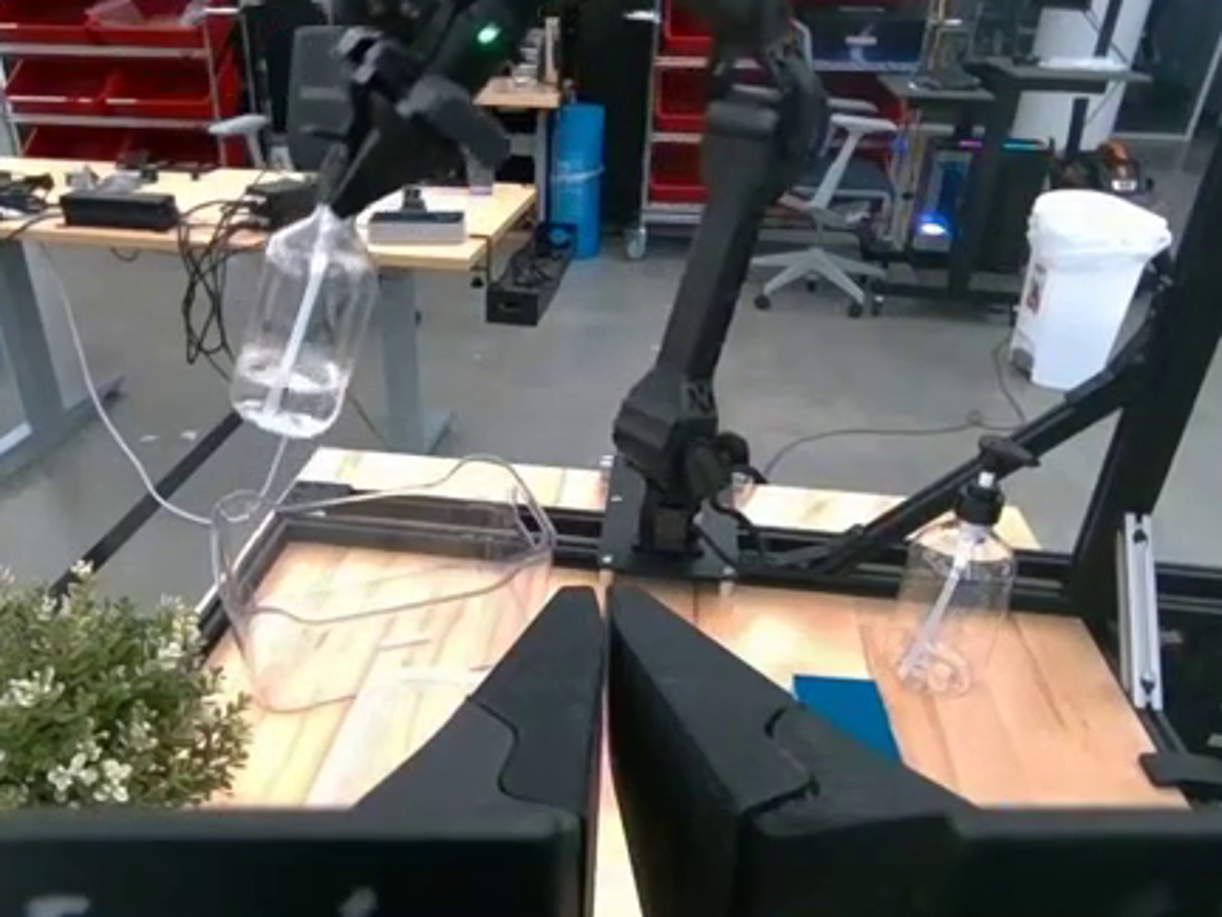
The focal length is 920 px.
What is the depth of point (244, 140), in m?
3.564
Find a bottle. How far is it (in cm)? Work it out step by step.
Location: (318, 292)
Opposite edges: (276, 434), (336, 216)
Size in the image = sqrt((336 - 276)^2 + (434 - 216)^2) = 226 px
True size ≈ 14.3 cm
Depth = focal length * true size / size in the image = 920 * 14.3 / 226 = 58.2 cm
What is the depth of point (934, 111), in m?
3.536
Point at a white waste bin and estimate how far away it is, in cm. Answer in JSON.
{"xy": [1096, 236], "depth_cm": 296.5}
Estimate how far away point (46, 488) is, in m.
2.642
